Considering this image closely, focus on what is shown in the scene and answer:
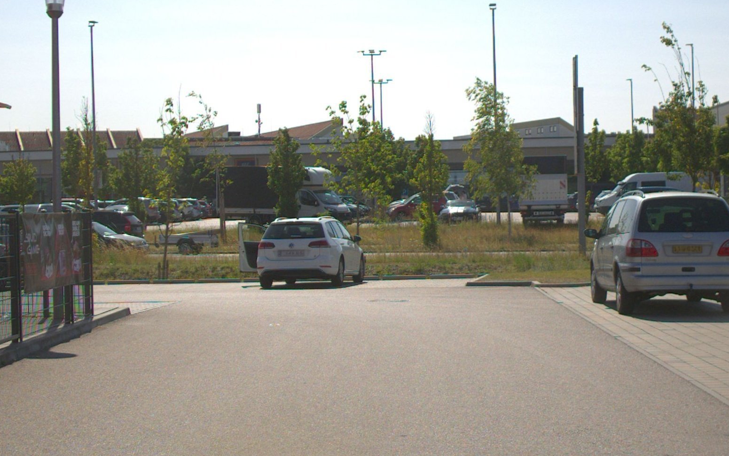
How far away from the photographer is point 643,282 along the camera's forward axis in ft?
73.9

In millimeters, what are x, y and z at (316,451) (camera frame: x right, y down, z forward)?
(-294, 1349, 9817)

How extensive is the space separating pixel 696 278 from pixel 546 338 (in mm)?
4526

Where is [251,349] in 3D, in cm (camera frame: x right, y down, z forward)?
(-116, 123, 1648)

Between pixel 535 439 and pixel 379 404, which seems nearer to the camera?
pixel 535 439

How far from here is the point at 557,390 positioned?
13231mm

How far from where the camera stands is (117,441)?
9998mm

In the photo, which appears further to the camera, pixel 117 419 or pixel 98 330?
pixel 98 330

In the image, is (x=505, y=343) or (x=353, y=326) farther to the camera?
(x=353, y=326)

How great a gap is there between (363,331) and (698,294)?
650 cm

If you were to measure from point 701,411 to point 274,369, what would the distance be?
416 cm

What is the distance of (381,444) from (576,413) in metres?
2.25

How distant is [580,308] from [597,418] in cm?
1273

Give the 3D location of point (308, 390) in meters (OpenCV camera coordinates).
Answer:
(-0.45, 1.30, 12.97)

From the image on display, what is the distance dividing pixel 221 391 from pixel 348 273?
20755 mm

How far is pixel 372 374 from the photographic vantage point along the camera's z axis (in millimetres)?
14249

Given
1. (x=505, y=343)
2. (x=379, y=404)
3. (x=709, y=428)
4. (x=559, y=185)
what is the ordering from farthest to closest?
(x=559, y=185), (x=505, y=343), (x=379, y=404), (x=709, y=428)

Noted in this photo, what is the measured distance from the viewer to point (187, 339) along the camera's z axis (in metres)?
17.5

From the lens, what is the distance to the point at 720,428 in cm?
1116

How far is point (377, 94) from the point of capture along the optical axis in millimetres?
41845

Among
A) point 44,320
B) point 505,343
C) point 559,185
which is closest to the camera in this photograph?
point 44,320

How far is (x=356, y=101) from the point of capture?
4187cm

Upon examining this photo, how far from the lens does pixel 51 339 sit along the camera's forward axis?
53.2 feet
